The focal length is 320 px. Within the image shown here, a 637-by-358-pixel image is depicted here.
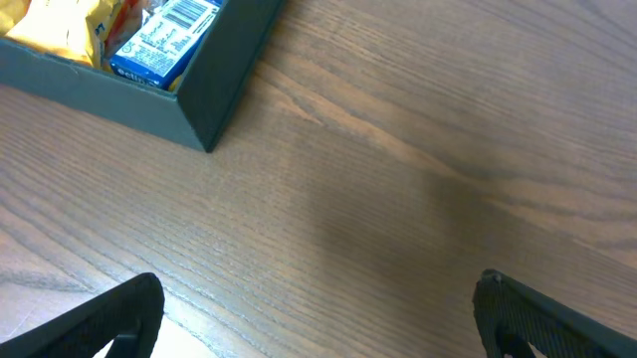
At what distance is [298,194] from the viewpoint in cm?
24.1

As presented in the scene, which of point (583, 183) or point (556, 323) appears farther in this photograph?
point (583, 183)

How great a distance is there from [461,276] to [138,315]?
217mm

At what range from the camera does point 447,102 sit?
279mm

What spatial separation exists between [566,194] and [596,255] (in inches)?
1.97

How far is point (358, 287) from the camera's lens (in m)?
0.224

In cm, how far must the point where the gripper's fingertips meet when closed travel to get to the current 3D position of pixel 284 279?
13.3

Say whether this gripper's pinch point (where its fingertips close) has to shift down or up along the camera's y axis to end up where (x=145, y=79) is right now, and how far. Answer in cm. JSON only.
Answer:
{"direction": "up", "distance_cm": 9.4}

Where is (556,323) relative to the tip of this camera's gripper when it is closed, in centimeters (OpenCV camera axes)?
(5.0, -0.5, -2.9)

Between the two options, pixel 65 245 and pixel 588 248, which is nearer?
pixel 65 245

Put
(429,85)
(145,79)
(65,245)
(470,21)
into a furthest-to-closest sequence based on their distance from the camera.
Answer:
(470,21) > (429,85) > (65,245) > (145,79)

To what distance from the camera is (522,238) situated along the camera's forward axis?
24.7 cm

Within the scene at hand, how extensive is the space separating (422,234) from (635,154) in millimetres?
215

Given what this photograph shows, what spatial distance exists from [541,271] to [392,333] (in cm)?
12.5

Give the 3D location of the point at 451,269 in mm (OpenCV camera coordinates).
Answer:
(99, 67, 234)

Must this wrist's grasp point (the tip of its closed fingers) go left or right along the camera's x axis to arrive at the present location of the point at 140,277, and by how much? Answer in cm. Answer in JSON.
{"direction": "left", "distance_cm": 4.6}

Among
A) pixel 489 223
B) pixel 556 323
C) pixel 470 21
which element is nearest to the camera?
pixel 556 323

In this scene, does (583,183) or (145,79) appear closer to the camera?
(145,79)

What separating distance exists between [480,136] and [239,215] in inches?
8.15

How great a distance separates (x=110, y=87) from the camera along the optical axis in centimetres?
18.6

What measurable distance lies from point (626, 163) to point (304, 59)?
0.964 ft

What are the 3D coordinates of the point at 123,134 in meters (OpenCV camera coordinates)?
(-0.145, -0.032, 0.243)

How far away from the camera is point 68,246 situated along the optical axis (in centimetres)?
21.5

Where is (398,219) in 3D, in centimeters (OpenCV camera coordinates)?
(6.2, 3.1, 24.2)

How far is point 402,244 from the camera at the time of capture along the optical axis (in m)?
0.237

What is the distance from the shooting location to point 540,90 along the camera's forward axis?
29.3cm

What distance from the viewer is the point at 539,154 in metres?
0.272
